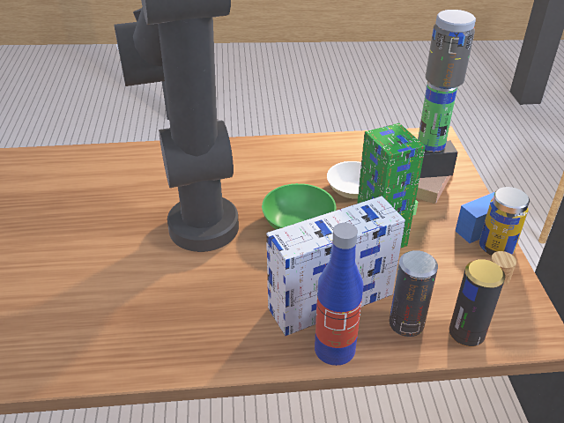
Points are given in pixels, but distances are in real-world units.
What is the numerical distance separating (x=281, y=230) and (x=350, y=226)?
13.3 cm

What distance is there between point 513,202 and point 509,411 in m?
1.110

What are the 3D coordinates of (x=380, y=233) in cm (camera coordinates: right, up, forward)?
(13.9, -3.1, 86.3)

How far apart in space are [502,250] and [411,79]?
259.6cm

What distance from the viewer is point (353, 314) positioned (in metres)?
0.806

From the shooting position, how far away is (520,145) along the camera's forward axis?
2.941 meters

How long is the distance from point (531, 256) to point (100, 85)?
2406mm

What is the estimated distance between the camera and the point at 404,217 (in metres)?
1.008

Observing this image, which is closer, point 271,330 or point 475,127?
point 271,330

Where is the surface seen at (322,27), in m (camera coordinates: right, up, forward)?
(0.255, 1.142, 3.783)

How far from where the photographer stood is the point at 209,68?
836 mm

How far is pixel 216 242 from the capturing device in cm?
103.8

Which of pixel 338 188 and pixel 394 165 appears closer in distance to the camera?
pixel 394 165

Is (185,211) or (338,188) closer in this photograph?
(185,211)

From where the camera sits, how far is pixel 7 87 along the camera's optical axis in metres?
3.388

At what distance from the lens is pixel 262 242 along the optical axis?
1.066 m

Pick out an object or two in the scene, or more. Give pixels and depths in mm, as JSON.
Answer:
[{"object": "bowl", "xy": [296, 204], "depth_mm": 1133}, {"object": "box", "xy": [312, 252], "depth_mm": 821}]

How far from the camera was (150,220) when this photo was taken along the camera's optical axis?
1112 millimetres
